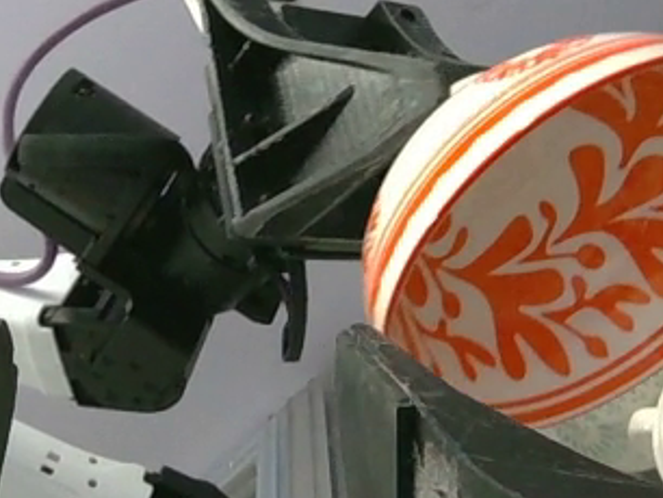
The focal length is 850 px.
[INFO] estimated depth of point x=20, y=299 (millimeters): 414
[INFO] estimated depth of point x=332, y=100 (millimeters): 256
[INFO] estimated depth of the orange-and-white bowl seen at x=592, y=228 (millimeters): 255
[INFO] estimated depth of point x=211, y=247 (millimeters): 354
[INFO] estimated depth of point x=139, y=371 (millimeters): 400
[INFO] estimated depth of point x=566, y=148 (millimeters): 241
